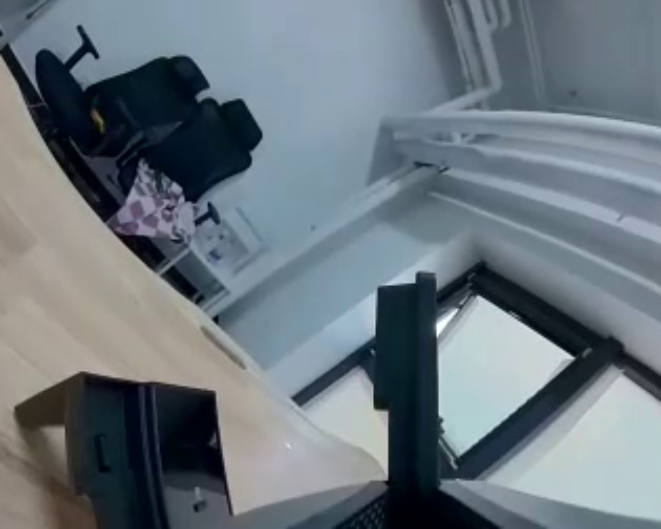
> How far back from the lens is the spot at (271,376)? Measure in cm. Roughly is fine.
Approximately 161 cm
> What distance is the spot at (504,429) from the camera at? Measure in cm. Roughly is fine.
Approximately 94 cm
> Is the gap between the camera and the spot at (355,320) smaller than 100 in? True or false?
True
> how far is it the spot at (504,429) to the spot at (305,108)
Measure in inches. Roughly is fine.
Approximately 91 in
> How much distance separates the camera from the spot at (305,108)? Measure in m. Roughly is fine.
Approximately 2.26 m
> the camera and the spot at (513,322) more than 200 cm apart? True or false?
False
